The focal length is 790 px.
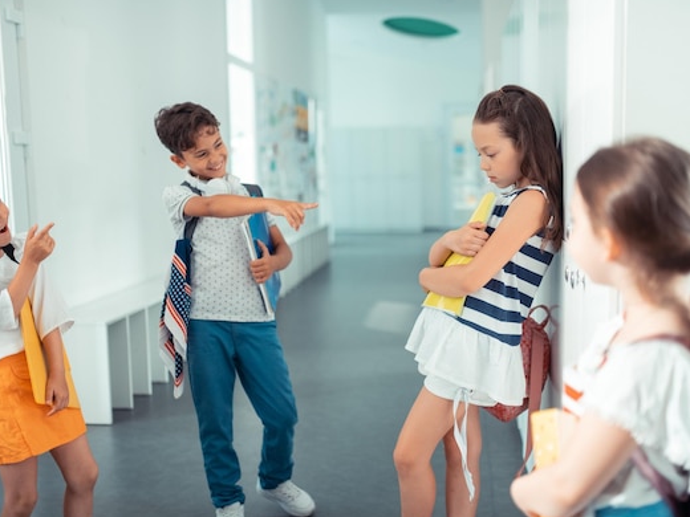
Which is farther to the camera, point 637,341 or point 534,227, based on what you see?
point 534,227

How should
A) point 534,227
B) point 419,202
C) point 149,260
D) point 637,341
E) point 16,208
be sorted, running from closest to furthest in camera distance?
point 637,341 < point 534,227 < point 16,208 < point 149,260 < point 419,202

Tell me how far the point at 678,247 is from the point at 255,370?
5.75 feet

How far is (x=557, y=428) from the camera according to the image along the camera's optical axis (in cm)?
124

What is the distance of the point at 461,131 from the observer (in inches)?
651

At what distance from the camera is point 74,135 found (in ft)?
14.4

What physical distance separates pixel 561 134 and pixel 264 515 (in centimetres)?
168

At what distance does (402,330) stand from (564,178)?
411 cm

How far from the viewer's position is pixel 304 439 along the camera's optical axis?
3.68m

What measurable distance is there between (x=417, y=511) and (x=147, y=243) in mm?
3668

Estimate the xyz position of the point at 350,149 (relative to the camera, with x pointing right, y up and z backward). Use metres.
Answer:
(0.12, 2.23, -16.17)

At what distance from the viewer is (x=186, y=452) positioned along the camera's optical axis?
3541 mm

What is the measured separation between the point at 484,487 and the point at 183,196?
5.32ft

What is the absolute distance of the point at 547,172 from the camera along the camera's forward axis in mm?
2009

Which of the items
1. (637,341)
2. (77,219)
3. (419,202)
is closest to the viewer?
(637,341)

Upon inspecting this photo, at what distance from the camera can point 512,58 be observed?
395 cm

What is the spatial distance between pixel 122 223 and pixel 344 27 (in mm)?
9521

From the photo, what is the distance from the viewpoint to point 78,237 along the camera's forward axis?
4.45 meters

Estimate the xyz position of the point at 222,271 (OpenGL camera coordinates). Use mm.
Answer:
(-400, -41, -2597)

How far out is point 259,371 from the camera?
2.61m

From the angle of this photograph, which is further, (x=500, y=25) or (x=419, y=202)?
(x=419, y=202)

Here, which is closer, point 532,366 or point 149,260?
point 532,366

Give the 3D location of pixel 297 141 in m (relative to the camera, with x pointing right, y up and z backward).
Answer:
(-0.54, 1.35, -9.16)
